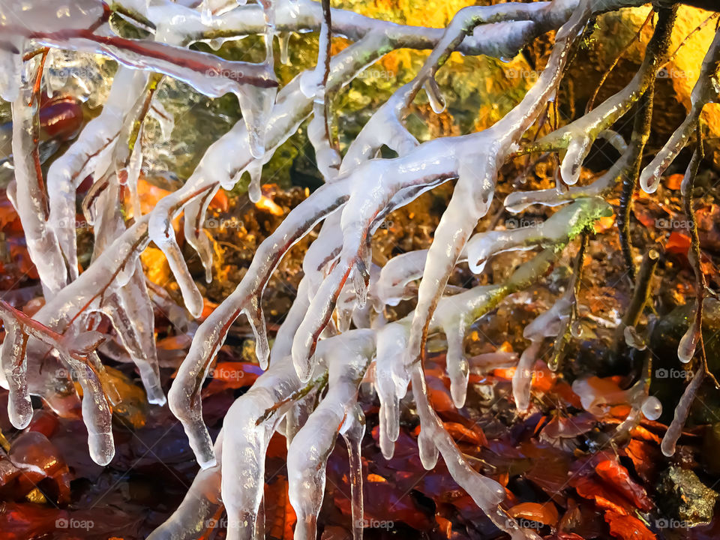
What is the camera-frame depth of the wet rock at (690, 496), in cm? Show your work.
Edges: (676, 465), (676, 526)
Physical size across the line of sight ~ 4.3 cm
Size in the image = 526 - 465 = 61 px
Focal length ~ 1380 px
Distance = focal length * physical size / size in the image = 1380 * 4.3 / 61 = 97.3 cm
